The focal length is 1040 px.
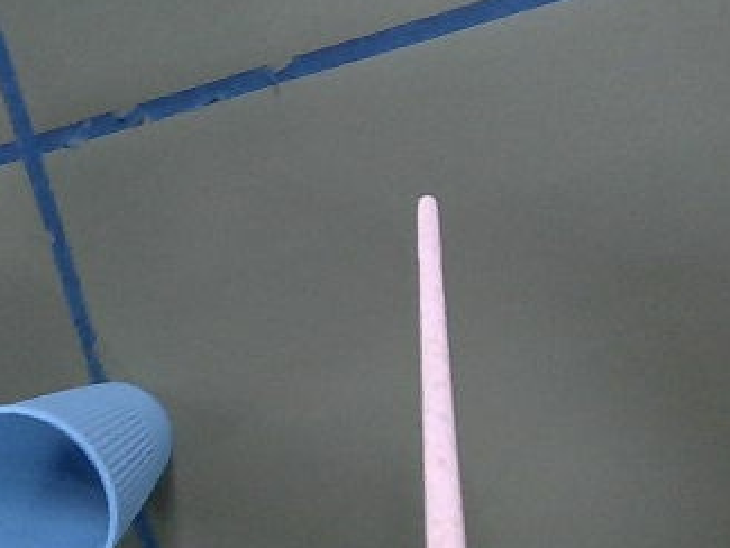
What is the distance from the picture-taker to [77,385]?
0.516 m

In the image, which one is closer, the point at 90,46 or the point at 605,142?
the point at 605,142

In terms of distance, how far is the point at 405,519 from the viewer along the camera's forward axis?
498 mm

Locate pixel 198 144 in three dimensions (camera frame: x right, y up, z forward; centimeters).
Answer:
(-7.9, 6.1, 49.3)

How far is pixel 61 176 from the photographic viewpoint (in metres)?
0.505

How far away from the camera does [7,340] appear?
51.9cm

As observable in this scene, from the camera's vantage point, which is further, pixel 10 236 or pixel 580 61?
pixel 10 236

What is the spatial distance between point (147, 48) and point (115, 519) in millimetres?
221

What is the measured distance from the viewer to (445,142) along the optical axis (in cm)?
47.6

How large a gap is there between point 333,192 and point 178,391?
0.411 feet

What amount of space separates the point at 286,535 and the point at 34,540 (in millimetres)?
120

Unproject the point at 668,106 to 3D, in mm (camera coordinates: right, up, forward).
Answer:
(133, 73, 460)

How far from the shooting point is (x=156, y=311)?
506 mm

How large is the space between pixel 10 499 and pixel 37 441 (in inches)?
1.29

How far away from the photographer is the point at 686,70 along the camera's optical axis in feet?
1.500

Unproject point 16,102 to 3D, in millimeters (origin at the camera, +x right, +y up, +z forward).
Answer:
(-168, 83, 505)

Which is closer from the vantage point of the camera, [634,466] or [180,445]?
[634,466]

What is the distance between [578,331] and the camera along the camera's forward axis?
0.476m

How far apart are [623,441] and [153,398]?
22.7cm

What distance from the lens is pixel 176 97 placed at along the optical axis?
49.3 centimetres

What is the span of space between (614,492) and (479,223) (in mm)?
141
